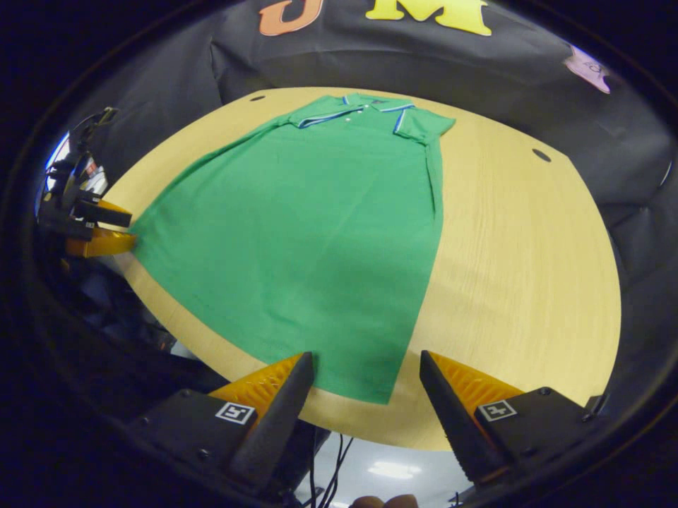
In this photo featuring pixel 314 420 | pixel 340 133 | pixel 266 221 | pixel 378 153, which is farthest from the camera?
pixel 340 133

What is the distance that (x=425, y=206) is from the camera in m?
0.219

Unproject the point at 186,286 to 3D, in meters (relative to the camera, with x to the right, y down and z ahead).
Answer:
(-0.152, 0.035, 0.183)

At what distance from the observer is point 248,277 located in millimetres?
185

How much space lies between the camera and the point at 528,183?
0.247 m

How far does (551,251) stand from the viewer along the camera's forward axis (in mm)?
177

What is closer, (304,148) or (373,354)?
(373,354)

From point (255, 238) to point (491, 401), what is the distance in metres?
0.227

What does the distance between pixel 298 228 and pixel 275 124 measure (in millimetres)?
294

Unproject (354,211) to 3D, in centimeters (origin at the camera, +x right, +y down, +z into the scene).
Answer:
(1.5, -4.8, 21.9)

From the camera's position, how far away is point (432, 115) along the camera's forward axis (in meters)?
0.374

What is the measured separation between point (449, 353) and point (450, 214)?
6.11 inches

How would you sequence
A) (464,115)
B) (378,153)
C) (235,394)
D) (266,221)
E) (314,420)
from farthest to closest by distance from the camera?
1. (464,115)
2. (378,153)
3. (266,221)
4. (314,420)
5. (235,394)

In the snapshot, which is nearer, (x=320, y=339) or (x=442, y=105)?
(x=320, y=339)

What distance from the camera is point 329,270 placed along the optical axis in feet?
0.603

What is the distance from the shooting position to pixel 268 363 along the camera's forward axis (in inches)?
5.63

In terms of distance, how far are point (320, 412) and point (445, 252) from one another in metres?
0.181

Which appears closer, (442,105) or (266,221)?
(266,221)

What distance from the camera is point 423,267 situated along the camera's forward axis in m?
0.180

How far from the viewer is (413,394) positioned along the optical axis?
123mm

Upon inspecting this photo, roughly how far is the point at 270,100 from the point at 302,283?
0.655 metres

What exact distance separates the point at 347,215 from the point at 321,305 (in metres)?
0.102

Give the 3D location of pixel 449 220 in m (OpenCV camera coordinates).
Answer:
(0.112, -0.040, 0.208)
